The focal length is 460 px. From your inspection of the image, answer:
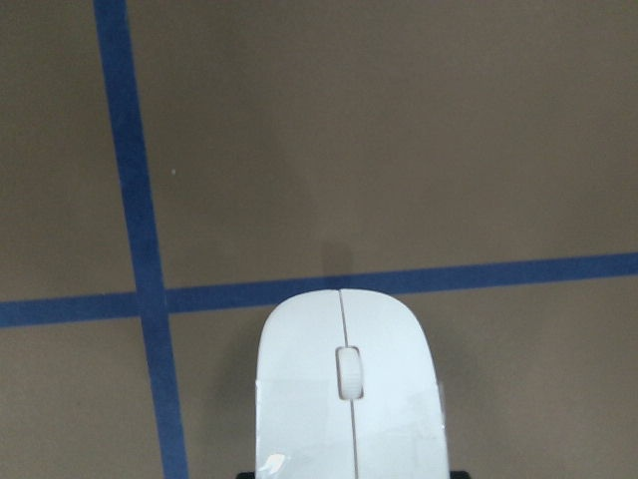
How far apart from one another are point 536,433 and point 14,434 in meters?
0.224

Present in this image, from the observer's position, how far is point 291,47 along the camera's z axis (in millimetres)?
157

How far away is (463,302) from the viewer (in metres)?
0.190

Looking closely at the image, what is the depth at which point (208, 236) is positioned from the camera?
171 mm

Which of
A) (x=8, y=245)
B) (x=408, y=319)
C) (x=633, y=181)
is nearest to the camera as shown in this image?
(x=408, y=319)

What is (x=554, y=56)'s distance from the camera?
16.8 cm

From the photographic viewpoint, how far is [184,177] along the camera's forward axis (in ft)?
0.540

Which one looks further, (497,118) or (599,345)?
(599,345)

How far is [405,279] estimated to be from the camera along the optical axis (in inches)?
7.28

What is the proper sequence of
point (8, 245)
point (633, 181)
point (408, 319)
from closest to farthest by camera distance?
point (408, 319), point (8, 245), point (633, 181)

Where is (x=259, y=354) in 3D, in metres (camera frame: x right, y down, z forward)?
(-0.017, 0.032, 0.130)

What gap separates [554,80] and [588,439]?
165mm

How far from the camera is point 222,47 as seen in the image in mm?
155

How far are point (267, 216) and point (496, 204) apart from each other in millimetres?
89

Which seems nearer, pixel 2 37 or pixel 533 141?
pixel 2 37

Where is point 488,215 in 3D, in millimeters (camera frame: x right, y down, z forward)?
(67, -10, 181)

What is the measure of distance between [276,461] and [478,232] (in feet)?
0.379

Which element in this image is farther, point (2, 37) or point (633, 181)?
point (633, 181)

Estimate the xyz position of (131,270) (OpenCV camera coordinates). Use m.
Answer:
(-0.070, 0.011, 0.171)

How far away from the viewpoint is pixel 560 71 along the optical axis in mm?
169

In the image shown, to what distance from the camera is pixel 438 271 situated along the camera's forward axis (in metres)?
0.186

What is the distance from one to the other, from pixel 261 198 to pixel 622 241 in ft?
0.490

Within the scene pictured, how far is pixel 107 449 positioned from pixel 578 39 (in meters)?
0.241
